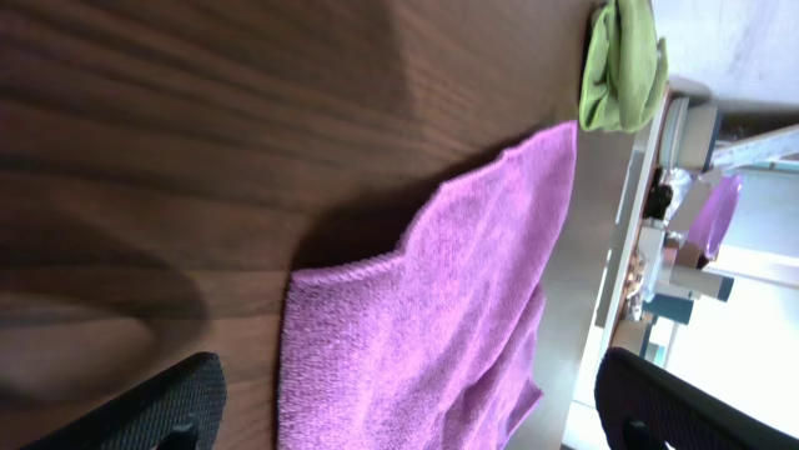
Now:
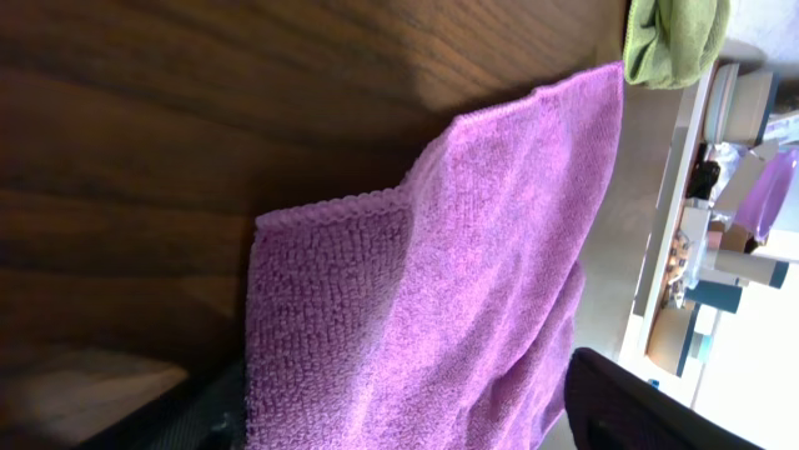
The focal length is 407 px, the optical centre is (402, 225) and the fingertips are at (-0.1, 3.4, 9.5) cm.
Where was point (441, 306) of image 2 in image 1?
[425, 329]
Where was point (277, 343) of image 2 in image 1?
[313, 364]
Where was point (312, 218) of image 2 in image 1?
[341, 277]
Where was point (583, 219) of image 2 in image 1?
[542, 251]
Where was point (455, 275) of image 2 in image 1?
[436, 303]
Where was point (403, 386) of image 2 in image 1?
[394, 393]
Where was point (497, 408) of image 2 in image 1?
[468, 412]
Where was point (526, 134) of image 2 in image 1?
[494, 191]
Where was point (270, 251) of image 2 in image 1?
[306, 299]
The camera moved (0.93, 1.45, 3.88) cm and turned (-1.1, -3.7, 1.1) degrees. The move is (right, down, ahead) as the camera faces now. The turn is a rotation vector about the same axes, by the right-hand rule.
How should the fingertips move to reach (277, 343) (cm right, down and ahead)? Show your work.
In image 1: (313, 364)
Lens distortion: small
With the camera's turn undone = (313, 364) rotated by (1.1, 3.7, -1.1) degrees = (343, 355)
Disparity in x = 343 − 277 = 66 px
Pixels from centre = 343 − 402 = -59 px
Depth = (focal length × move right − pixels from centre × move ahead) ÷ disparity = (407 × 0.93 − (-59) × 3.88) ÷ 66 = (378.51 − (-228.92)) ÷ 66 = 607.43 ÷ 66 = 9.2 cm
Right of the camera = (x − centre x) × depth ÷ focal length = (277 − 402) × 9.2 ÷ 407 = -2.8 cm
Down from the camera = (y − centre y) × depth ÷ focal length = (343 − 225) × 9.2 ÷ 407 = 2.7 cm
Offset = (right, down, depth) − fingertips = (-2.8, 2.7, 9.2) − (-0.1, 3.4, 9.5) = (-2.7, -0.7, -0.3) cm
Would closing now pinch that exact spot? maybe
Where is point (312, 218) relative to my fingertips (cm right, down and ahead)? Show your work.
In image 1: (341, 277)
Lens distortion: small
With the camera's turn undone = (341, 277) rotated by (1.1, 3.7, -1.1) degrees = (369, 270)
Disparity in x = 369 − 312 = 57 px
Pixels from centre = 369 − 402 = -33 px
Depth = (focal length × move right − pixels from centre × move ahead) ÷ disparity = (407 × 0.93 − (-33) × 3.88) ÷ 57 = (378.51 − (-128.04)) ÷ 57 = 506.55 ÷ 57 = 8.9 cm
Right of the camera = (x − centre x) × depth ÷ focal length = (312 − 402) × 8.9 ÷ 407 = -2.0 cm
Down from the camera = (y − centre y) × depth ÷ focal length = (218 − 225) × 8.9 ÷ 407 = -0.2 cm
Offset = (right, down, depth) − fingertips = (-2.0, -0.2, 8.9) − (-0.1, 3.4, 9.5) = (-1.9, -3.6, -0.6) cm
Would closing now pinch that exact spot? no
